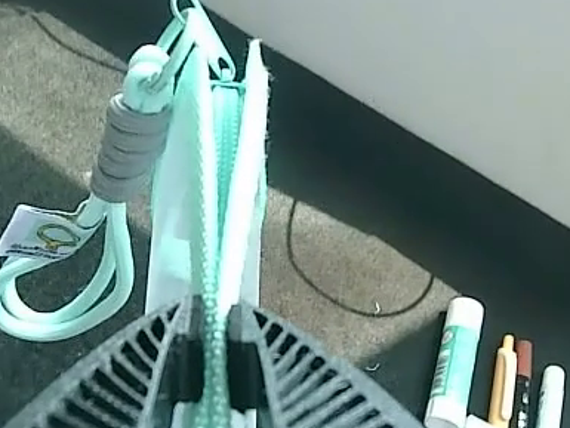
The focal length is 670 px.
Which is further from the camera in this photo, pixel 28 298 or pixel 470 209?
pixel 470 209

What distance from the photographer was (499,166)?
1.695ft

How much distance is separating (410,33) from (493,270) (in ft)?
0.58

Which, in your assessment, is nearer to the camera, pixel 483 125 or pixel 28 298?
pixel 28 298

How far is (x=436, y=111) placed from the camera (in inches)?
20.26

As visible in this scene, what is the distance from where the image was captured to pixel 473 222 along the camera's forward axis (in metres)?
0.50

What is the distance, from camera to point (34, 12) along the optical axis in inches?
19.98

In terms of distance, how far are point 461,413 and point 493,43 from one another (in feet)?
0.80

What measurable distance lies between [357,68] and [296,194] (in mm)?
126

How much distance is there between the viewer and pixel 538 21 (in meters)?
0.44

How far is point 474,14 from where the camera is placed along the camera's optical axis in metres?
0.46

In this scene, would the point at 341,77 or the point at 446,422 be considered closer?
the point at 446,422

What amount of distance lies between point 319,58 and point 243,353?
17.50 inches

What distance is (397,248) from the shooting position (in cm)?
46.2

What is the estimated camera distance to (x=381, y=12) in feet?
1.60

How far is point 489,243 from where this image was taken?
49.2cm

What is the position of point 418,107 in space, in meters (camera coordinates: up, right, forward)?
(0.082, 0.102, 0.520)

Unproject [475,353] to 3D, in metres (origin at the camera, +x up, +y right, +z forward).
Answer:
(-0.086, 0.117, 0.424)

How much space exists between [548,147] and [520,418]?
19.3 centimetres

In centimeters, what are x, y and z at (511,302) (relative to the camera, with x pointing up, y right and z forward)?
(-5.9, 15.1, 46.2)

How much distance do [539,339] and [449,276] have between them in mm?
68
